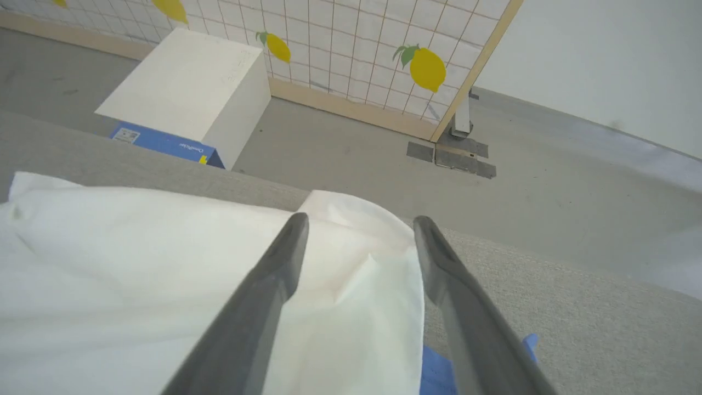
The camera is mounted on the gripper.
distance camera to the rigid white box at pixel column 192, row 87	0.532 m.
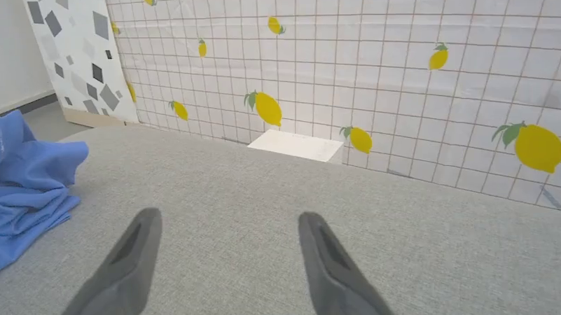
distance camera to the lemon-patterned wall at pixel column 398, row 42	0.739 m.
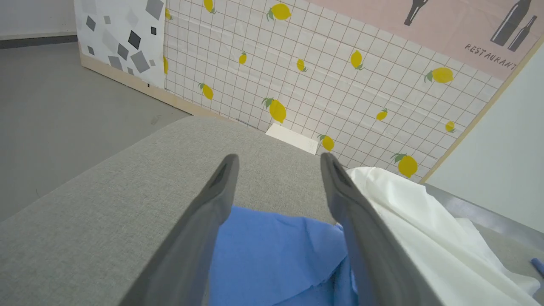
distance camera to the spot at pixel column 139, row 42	0.918 m.
